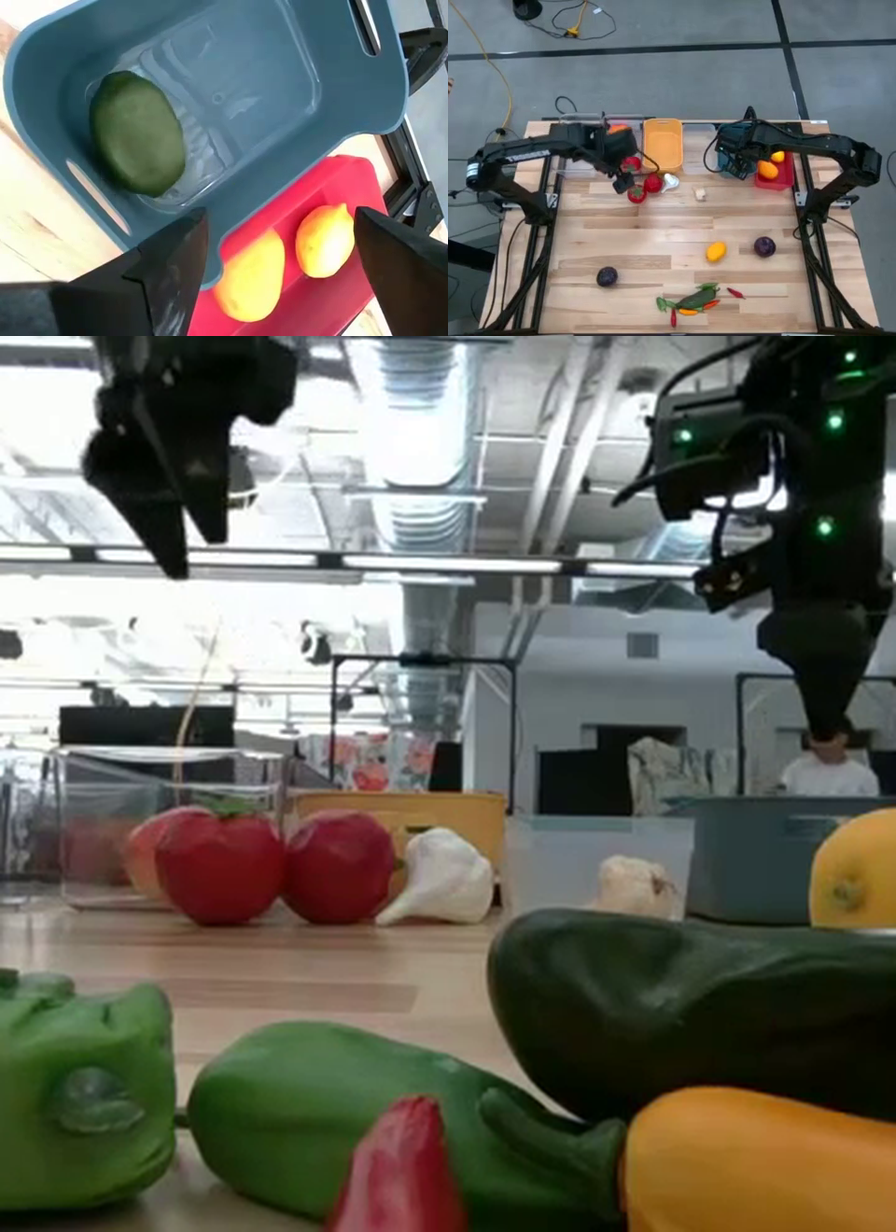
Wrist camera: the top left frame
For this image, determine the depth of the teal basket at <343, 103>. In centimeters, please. 24.5 cm
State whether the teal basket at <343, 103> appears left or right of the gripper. Right
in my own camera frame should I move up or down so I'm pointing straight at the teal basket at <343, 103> Up
